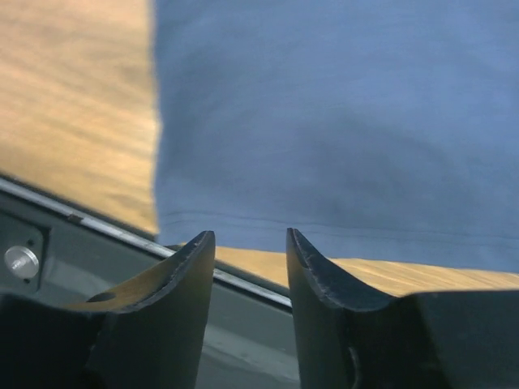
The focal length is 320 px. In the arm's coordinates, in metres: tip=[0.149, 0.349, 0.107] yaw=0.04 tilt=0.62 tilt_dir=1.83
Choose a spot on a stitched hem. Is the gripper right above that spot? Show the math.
Stitched hem: pixel (349, 233)
Going straight down, the gripper lands at: (272, 193)
Offset right in the picture ≈ 0.055 m
Offset up in the picture ≈ -0.029 m
Picture right, in the arm's axes = (cos(yaw), sin(yaw)) = (cos(0.04), sin(0.04)) = (0.999, 0.040)
Picture up, in the arm's axes = (-sin(yaw), cos(yaw)) = (-0.040, 0.999)
Move = offset right * picture right + offset up * picture up = 0.055 * (0.999, 0.040) + (-0.029) * (-0.040, 0.999) = (0.056, -0.027) m
New position = tip + move = (0.149, 0.349) + (0.056, -0.027) = (0.205, 0.322) m
Distance to move = sqrt(0.056^2 + (-0.027)^2) = 0.062 m
Lined up (within 0.02 m)? 0.062 >= 0.02, so no
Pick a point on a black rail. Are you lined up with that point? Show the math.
Black rail: pixel (73, 243)
Going straight down, the gripper lands at: (272, 193)
Offset right in the picture ≈ -0.169 m
Offset up in the picture ≈ -0.049 m
Picture right, in the arm's axes = (cos(yaw), sin(yaw)) = (cos(0.04), sin(0.04)) = (0.999, 0.040)
Picture up, in the arm's axes = (-sin(yaw), cos(yaw)) = (-0.040, 0.999)
Move = offset right * picture right + offset up * picture up = -0.169 * (0.999, 0.040) + (-0.049) * (-0.040, 0.999) = (-0.167, -0.056) m
New position = tip + move = (0.149, 0.349) + (-0.167, -0.056) = (-0.018, 0.293) m
Distance to move = sqrt((-0.167)^2 + (-0.056)^2) = 0.176 m
Lined up (within 0.02 m)? 0.176 >= 0.02, so no
